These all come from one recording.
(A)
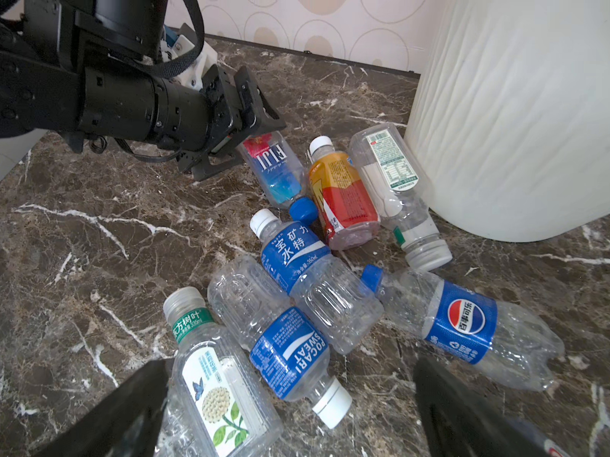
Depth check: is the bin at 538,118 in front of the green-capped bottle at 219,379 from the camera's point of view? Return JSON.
{"value": true}

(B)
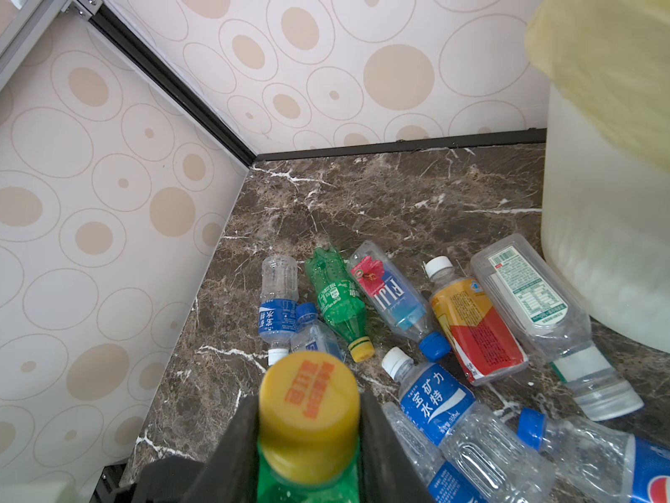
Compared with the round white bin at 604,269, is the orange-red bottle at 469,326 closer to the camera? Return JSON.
{"value": false}

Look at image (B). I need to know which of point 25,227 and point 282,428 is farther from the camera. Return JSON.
{"value": "point 25,227"}

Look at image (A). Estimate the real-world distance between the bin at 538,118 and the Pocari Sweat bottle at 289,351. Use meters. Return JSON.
{"value_m": 0.233}

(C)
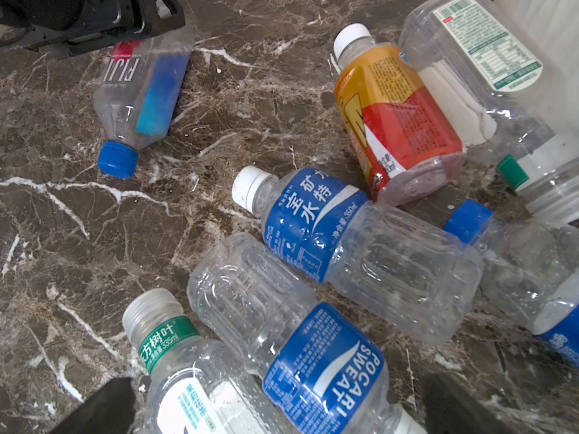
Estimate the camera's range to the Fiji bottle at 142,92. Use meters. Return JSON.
{"value_m": 0.272}

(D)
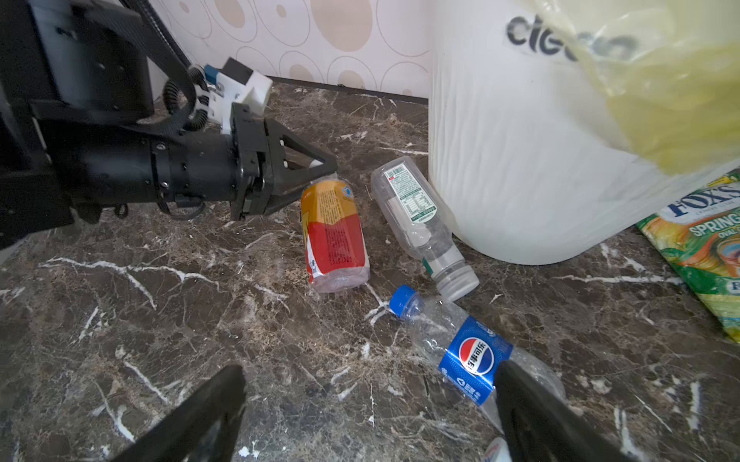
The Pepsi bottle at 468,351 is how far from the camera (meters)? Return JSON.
{"value_m": 0.215}

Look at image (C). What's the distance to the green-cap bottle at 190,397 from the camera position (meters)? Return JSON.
{"value_m": 0.176}

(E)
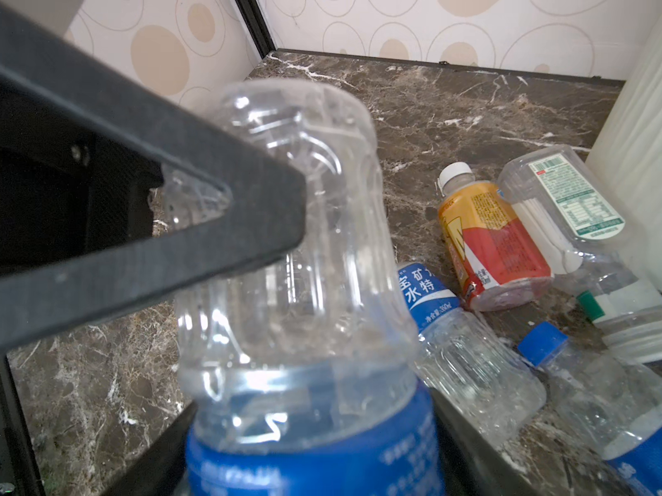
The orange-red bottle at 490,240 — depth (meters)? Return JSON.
{"value_m": 0.225}

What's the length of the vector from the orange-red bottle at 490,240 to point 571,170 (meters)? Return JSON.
{"value_m": 0.086}

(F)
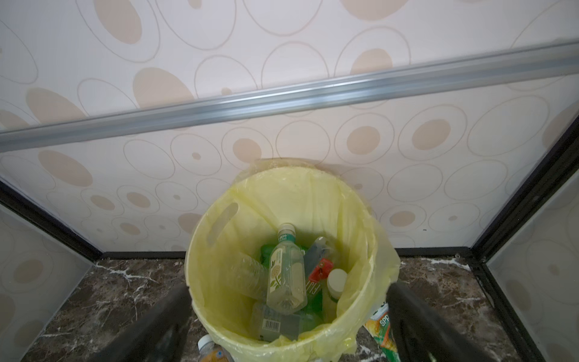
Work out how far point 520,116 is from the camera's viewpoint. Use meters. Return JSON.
{"value_m": 0.317}

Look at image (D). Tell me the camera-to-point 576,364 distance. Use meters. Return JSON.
{"value_m": 0.249}

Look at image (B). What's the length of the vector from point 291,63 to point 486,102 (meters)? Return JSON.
{"value_m": 0.303}

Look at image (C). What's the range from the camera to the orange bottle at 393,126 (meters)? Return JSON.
{"value_m": 0.198}

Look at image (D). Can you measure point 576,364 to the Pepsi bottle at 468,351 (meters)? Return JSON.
{"value_m": 0.124}

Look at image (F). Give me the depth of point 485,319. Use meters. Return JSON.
{"value_m": 0.415}

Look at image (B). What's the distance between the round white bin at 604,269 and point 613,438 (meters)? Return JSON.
{"value_m": 0.128}

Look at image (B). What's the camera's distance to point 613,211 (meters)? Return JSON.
{"value_m": 0.169}

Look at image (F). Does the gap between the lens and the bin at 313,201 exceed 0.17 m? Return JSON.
{"value": true}

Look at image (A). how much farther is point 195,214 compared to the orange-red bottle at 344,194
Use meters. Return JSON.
{"value_m": 0.072}

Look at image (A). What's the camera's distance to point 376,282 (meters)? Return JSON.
{"value_m": 0.258}

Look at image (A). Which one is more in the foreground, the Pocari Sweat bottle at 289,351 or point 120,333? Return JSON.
{"value": "Pocari Sweat bottle at 289,351"}

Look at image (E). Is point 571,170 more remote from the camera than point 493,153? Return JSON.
{"value": false}

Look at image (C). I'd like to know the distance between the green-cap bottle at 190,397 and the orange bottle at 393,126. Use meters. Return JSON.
{"value_m": 0.194}

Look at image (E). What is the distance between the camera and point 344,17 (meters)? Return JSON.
{"value_m": 0.492}

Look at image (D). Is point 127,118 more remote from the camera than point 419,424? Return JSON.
{"value": false}

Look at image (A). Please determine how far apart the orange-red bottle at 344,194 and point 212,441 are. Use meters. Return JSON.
{"value_m": 0.232}

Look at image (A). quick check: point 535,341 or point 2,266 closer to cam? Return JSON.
{"value": "point 535,341"}

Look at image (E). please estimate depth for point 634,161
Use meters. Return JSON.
{"value_m": 0.201}

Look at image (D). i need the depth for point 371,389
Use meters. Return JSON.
{"value_m": 0.262}

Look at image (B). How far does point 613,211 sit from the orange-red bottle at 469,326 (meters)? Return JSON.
{"value_m": 0.163}

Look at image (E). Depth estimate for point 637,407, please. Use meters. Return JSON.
{"value_m": 0.167}

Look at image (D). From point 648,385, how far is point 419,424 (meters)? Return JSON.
{"value_m": 0.210}

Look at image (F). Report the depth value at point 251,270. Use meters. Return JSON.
{"value_m": 0.385}

